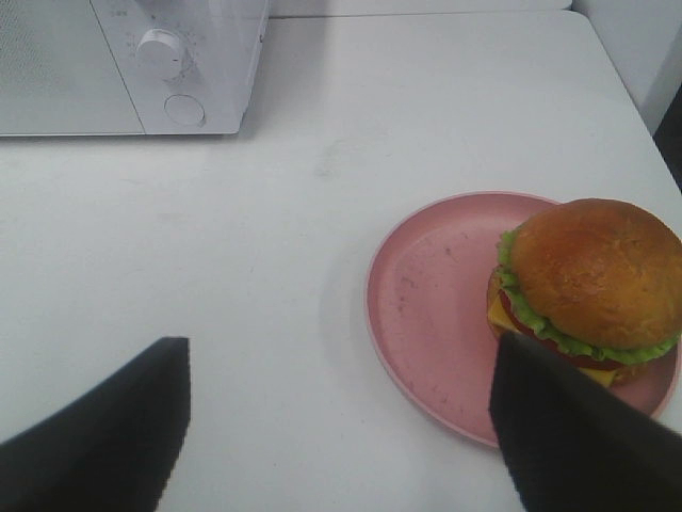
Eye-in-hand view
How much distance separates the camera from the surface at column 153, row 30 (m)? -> Approximately 0.439 meters.
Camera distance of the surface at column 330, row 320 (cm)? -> Approximately 40.4 centimeters.
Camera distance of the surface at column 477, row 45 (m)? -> Approximately 0.638 meters.
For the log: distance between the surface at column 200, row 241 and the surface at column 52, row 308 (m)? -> Approximately 0.123 meters.
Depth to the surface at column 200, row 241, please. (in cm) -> Approximately 45.9 centimeters.
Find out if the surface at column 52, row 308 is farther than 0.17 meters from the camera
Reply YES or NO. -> YES.
